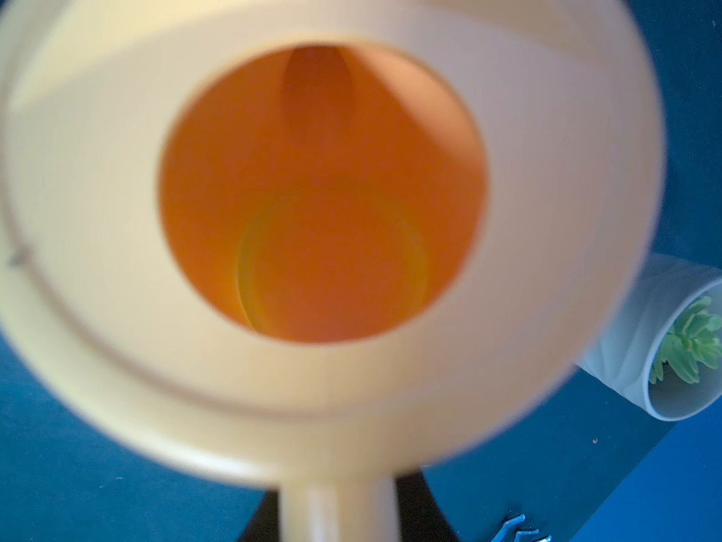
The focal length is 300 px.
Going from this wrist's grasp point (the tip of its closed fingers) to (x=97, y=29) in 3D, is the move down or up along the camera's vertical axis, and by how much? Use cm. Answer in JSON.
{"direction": "up", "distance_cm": 8.8}

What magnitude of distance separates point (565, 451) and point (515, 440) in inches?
3.33

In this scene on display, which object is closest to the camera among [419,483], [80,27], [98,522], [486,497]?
[80,27]

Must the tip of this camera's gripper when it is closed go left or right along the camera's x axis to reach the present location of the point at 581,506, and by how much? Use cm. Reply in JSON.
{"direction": "right", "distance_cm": 29.4}

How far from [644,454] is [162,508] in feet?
1.88

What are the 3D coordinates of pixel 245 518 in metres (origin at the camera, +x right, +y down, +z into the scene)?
(-0.104, 0.205, 0.264)

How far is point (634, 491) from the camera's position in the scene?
1.480 ft

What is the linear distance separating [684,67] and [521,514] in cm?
45.7

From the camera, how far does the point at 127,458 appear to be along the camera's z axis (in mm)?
214

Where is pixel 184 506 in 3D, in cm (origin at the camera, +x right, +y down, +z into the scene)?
(-14.7, 18.2, 24.1)

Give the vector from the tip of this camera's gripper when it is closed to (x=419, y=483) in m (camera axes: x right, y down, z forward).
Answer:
(0.022, -0.005, -0.026)

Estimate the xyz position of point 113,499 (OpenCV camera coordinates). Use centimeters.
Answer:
(-19.2, 16.5, 21.9)

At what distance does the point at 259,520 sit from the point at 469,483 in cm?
35.7

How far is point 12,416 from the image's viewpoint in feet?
0.59

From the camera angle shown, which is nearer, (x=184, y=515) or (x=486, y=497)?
(x=184, y=515)

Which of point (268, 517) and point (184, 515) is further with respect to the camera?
point (184, 515)

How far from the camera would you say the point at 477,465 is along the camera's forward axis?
13.56 inches

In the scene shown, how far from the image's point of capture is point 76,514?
0.698ft

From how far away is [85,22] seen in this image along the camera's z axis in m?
0.05

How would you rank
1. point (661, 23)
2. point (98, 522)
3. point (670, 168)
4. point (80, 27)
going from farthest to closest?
point (670, 168)
point (661, 23)
point (98, 522)
point (80, 27)

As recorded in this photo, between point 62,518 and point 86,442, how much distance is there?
6.5 cm

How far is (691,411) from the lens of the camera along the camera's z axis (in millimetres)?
234

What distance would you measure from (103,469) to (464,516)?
36.3cm

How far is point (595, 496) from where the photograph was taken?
0.44 metres

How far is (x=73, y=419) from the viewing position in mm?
194

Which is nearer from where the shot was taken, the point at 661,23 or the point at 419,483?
the point at 419,483

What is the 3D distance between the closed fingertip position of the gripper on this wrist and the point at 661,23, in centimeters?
37.1
